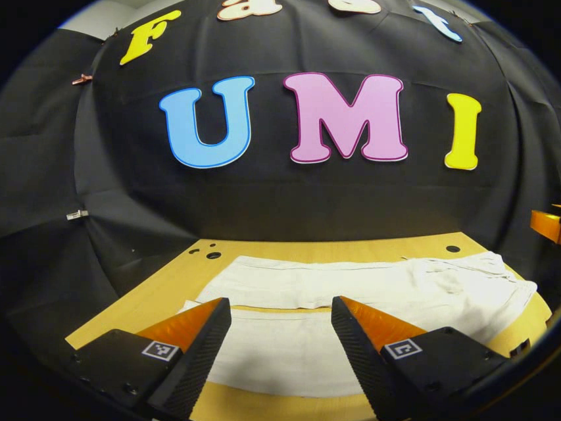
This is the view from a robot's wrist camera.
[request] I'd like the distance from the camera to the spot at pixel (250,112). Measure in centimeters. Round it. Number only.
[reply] 54
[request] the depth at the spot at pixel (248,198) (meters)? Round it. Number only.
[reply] 0.66
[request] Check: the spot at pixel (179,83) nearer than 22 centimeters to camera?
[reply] no
